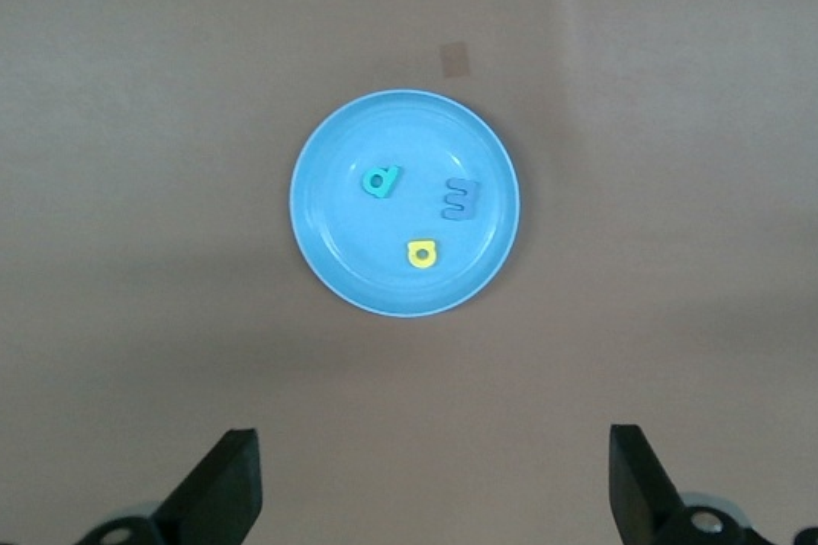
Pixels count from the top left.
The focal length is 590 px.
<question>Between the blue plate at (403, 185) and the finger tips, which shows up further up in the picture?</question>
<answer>The blue plate at (403, 185).</answer>
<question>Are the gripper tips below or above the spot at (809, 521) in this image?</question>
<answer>Above.</answer>
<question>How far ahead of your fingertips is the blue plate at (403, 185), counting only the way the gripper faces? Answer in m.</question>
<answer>0.372 m.</answer>
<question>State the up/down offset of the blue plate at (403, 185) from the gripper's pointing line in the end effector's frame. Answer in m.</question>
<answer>Up 0.056 m.</answer>
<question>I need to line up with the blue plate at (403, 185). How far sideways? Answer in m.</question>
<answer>Left 0.054 m.</answer>
